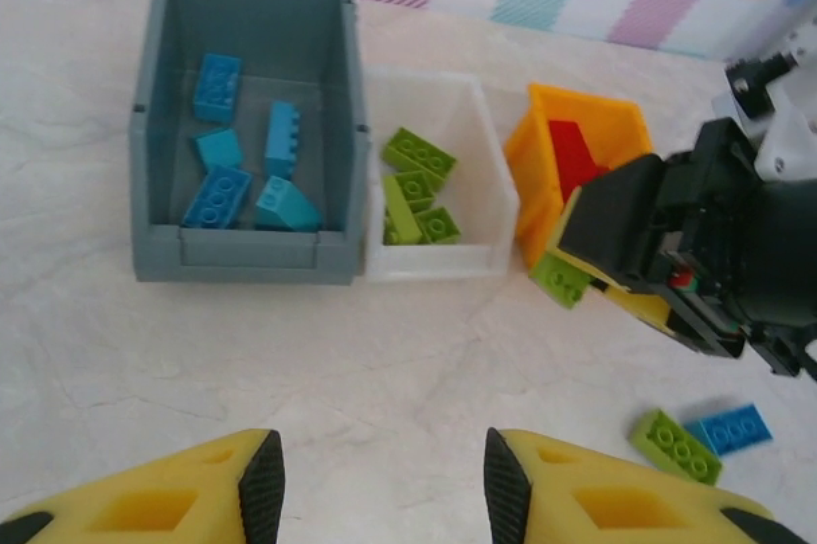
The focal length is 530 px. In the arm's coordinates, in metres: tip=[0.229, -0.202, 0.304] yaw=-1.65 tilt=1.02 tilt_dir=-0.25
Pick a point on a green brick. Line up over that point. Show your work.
Green brick: at (659, 437)
Where the gripper would land: (258, 541)
Gap right in the picture ≈ 0.298 m
Gap up in the picture ≈ 0.074 m
Picture right, in the arm's axes = (cos(yaw), sin(yaw)) = (cos(-1.65), sin(-1.65)) = (-0.079, -0.997)
Picture up, in the arm's axes = (-sin(yaw), cos(yaw)) = (0.997, -0.079)
Move = gap right × picture right + gap up × picture up = 0.298 × (-0.079, -0.997) + 0.074 × (0.997, -0.079) = (0.050, -0.303) m
New position = tip + move = (0.229, -0.202) + (0.050, -0.303) = (0.279, -0.505) m
Length of the move = √(0.050² + (-0.303)²) = 0.307 m
Lined up already (within 0.02 m)? 0.307 ≥ 0.02, so no
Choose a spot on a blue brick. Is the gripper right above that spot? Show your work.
Blue brick: at (217, 206)
Where the gripper would land: (258, 541)
Gap right in the picture ≈ -0.059 m
Gap up in the picture ≈ 0.229 m
Picture right, in the arm's axes = (cos(yaw), sin(yaw)) = (cos(-1.65), sin(-1.65)) = (-0.079, -0.997)
Picture up, in the arm's axes = (-sin(yaw), cos(yaw)) = (0.997, -0.079)
Move = gap right × picture right + gap up × picture up = -0.059 × (-0.079, -0.997) + 0.229 × (0.997, -0.079) = (0.233, 0.041) m
New position = tip + move = (0.229, -0.202) + (0.233, 0.041) = (0.462, -0.161) m
Length of the move = √(0.233² + 0.041²) = 0.237 m
Lined up (within 0.02 m)? 0.237 ≥ 0.02, so no
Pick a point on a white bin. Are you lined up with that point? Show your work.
White bin: at (440, 108)
Where the gripper would land: (258, 541)
Gap right in the picture ≈ 0.122 m
Gap up in the picture ≈ 0.357 m
Picture right, in the arm's axes = (cos(yaw), sin(yaw)) = (cos(-1.65), sin(-1.65)) = (-0.079, -0.997)
Picture up, in the arm's axes = (-sin(yaw), cos(yaw)) = (0.997, -0.079)
Move = gap right × picture right + gap up × picture up = 0.122 × (-0.079, -0.997) + 0.357 × (0.997, -0.079) = (0.346, -0.150) m
New position = tip + move = (0.229, -0.202) + (0.346, -0.150) = (0.575, -0.352) m
Length of the move = √(0.346² + (-0.150)²) = 0.377 m
Lined up (within 0.02 m)? 0.377 ≥ 0.02, so no
